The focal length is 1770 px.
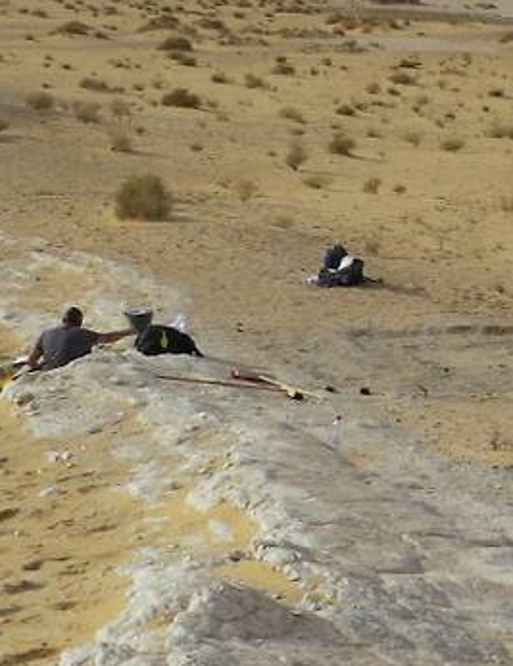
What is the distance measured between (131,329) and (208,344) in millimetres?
659

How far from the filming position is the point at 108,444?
11098 mm

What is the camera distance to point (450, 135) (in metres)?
28.5

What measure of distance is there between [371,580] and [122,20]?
38986 millimetres

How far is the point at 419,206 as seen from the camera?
22.2 meters

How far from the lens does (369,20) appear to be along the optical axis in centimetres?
4772

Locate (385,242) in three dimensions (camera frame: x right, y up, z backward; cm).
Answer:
(143, 100, -1958)

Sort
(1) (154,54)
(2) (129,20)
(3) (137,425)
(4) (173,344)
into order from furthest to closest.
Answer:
(2) (129,20), (1) (154,54), (4) (173,344), (3) (137,425)

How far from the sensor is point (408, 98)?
33.2 m

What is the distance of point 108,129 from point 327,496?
17.8 metres

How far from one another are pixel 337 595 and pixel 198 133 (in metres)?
20.0

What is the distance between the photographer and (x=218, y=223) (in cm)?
1988

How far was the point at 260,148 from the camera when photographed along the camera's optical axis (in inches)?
1042

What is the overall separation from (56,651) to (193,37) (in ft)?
116

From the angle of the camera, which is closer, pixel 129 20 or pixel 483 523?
pixel 483 523

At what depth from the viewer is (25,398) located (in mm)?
12254

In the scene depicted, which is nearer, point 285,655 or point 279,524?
point 285,655

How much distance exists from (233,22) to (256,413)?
120 feet

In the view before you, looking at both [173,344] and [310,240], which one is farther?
[310,240]

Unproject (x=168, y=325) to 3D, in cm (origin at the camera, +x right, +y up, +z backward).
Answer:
(-70, 6, -1415)

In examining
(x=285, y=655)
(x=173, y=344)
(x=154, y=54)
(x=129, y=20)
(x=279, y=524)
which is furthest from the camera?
(x=129, y=20)

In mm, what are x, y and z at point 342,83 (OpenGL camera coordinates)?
(1750, 5050, -35686)

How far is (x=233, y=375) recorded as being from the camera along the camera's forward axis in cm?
1293
